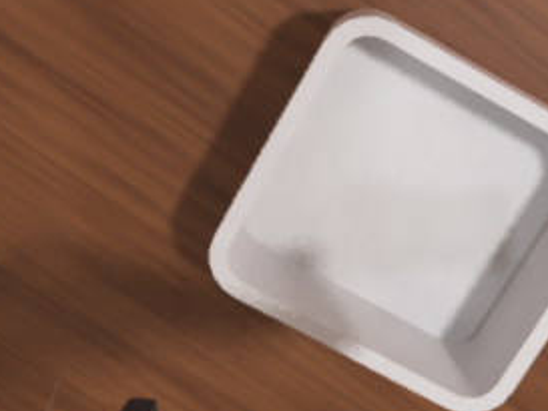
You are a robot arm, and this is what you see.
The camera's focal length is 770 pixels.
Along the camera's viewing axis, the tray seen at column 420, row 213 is 0.265 m out.
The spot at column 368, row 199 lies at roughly 0.265 m from the camera.
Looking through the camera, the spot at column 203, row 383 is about 0.297 m away.
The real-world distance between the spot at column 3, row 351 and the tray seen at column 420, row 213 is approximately 0.160 m.
